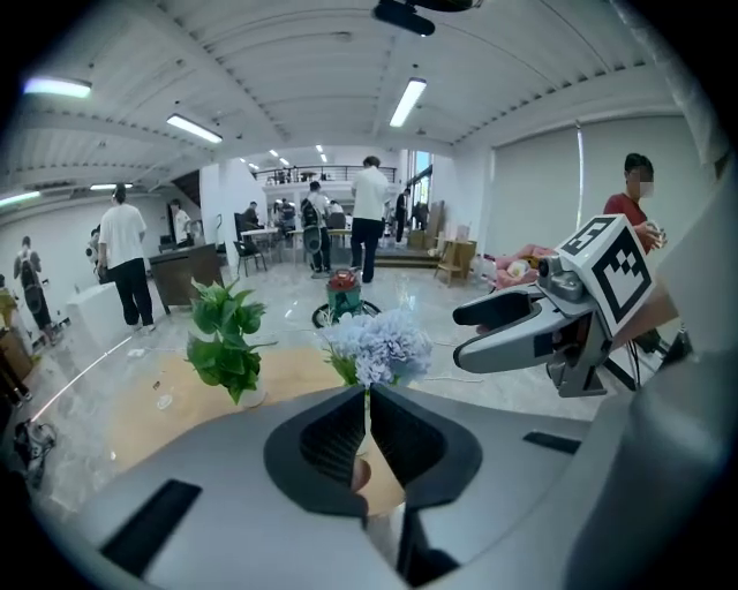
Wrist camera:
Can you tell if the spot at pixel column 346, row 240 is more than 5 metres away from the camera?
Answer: no
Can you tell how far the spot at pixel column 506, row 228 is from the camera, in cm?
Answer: It's 239.7 centimetres away.
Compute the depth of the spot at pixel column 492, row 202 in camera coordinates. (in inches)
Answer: I'd say 102.0 inches.
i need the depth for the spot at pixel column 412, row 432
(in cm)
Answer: Maybe 7.5 centimetres.
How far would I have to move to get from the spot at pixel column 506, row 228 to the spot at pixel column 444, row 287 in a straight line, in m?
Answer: My estimate is 1.568 metres.
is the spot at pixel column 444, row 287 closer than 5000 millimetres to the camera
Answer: yes
